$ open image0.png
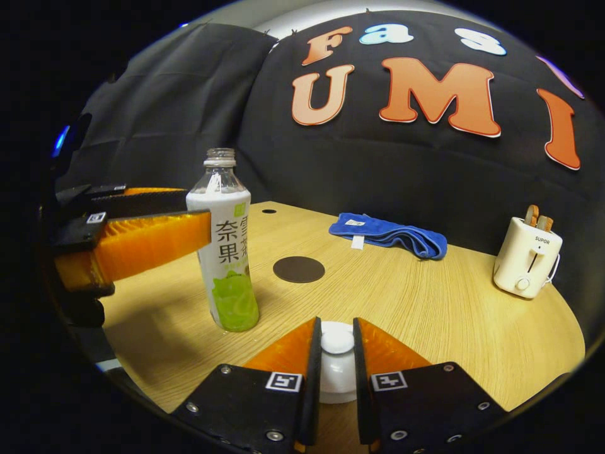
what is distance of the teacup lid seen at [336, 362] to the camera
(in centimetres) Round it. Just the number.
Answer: 9
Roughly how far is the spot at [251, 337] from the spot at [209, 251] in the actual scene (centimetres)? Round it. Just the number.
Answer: 12
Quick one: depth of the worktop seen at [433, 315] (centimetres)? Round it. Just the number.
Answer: 21
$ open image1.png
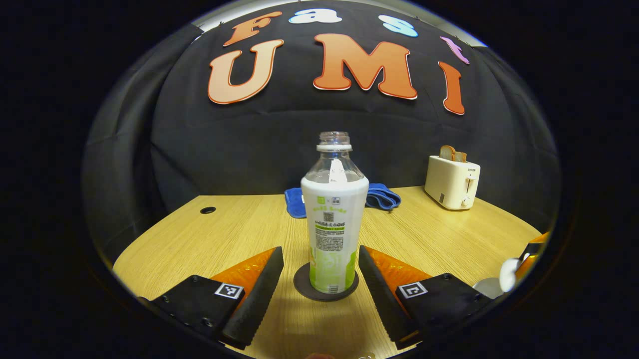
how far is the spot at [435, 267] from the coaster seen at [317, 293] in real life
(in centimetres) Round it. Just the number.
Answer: 20
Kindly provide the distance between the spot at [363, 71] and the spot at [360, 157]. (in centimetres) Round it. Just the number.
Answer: 33
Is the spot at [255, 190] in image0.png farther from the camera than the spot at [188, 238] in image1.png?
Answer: Yes.
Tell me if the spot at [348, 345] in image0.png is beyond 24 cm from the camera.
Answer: No.
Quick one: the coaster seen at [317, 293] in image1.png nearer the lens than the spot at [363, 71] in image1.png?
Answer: Yes.
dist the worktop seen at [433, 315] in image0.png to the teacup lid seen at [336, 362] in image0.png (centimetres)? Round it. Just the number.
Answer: 21
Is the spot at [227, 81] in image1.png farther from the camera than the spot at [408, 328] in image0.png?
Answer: Yes.
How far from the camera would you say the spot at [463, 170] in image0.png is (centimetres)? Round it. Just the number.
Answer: 37
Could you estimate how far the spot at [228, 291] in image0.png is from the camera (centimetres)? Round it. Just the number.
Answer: 18
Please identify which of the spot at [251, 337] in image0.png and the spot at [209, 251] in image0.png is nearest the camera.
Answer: spot at [209, 251] in image0.png
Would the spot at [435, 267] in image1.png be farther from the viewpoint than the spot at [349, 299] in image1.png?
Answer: Yes.
